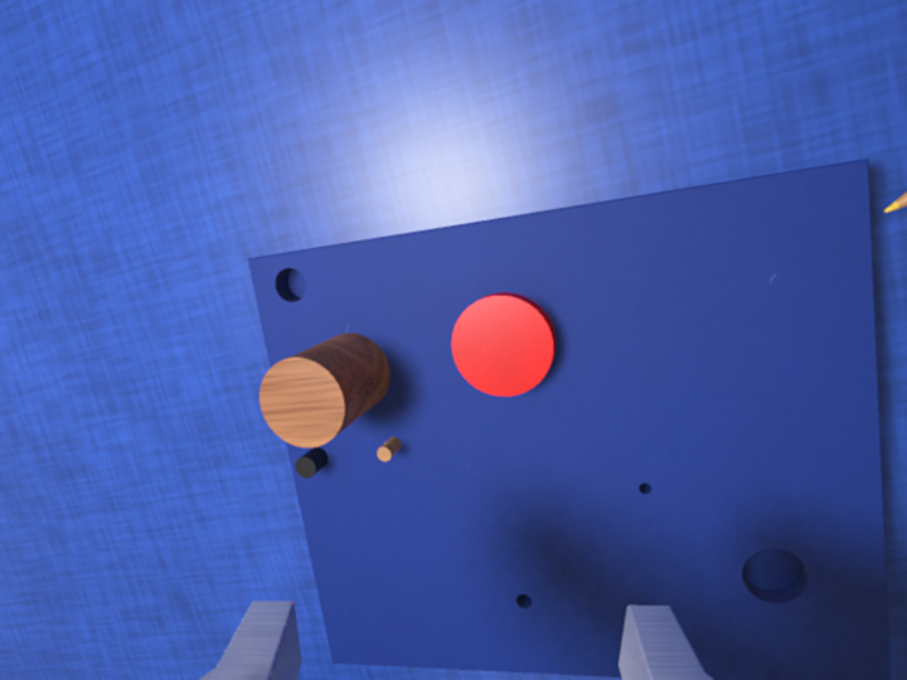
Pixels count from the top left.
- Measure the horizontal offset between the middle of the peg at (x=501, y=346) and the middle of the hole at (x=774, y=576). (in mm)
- approx. 119 mm
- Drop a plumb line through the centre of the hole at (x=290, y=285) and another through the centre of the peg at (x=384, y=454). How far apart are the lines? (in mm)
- approx. 71 mm
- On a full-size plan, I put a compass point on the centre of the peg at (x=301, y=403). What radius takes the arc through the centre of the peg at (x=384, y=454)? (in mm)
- approx. 31 mm
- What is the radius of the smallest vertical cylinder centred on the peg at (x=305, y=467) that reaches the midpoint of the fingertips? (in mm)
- approx. 83 mm
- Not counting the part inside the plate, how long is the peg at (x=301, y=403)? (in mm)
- approx. 40 mm
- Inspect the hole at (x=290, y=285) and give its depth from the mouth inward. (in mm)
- approx. 10 mm
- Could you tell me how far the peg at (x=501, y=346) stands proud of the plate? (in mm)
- approx. 9 mm
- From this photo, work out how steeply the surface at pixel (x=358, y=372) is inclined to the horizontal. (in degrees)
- approx. 90 degrees
